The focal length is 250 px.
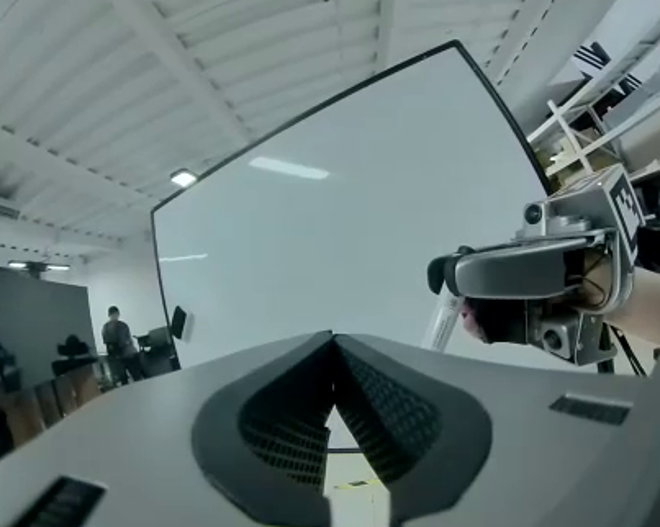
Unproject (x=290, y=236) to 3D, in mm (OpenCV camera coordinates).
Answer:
(-102, -68, 635)

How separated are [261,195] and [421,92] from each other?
1.675ft

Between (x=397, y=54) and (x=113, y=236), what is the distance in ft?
17.80

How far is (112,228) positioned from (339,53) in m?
4.54

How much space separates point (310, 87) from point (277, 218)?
2.01 m

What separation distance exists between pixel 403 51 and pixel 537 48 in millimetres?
1975

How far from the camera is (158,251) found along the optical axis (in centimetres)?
86.0

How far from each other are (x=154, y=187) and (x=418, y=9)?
364.8 centimetres

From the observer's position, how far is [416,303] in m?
0.54

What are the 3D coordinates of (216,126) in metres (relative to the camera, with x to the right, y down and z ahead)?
(-1.163, -1.329, 2.108)

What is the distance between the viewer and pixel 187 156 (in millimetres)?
2436

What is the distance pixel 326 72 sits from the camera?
1805 millimetres

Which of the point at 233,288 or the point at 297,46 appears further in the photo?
the point at 297,46

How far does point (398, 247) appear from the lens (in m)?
0.54

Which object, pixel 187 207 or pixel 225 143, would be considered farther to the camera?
pixel 225 143

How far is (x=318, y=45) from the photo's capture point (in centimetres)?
146.1

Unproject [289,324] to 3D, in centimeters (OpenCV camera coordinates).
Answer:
(-10.6, 16.2, 65.3)

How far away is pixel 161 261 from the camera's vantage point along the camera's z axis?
0.85 metres

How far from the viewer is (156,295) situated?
369.7 cm

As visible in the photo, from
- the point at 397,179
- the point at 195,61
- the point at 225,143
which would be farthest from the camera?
the point at 225,143

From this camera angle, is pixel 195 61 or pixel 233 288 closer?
pixel 233 288

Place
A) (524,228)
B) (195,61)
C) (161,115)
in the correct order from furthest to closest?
(161,115)
(195,61)
(524,228)

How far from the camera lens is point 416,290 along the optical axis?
535 millimetres
